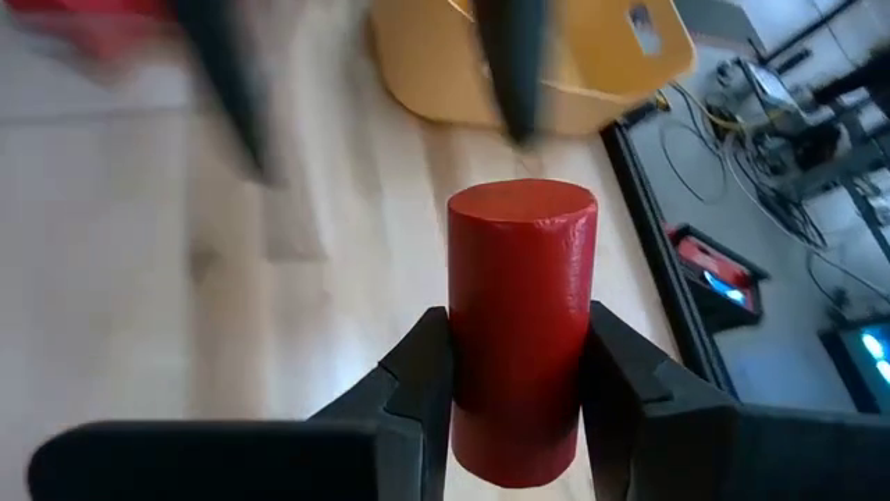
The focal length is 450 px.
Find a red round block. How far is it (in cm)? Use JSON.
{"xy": [523, 220], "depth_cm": 7.6}
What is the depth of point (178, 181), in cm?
28.4
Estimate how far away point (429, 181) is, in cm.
37.5
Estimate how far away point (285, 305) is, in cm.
28.5
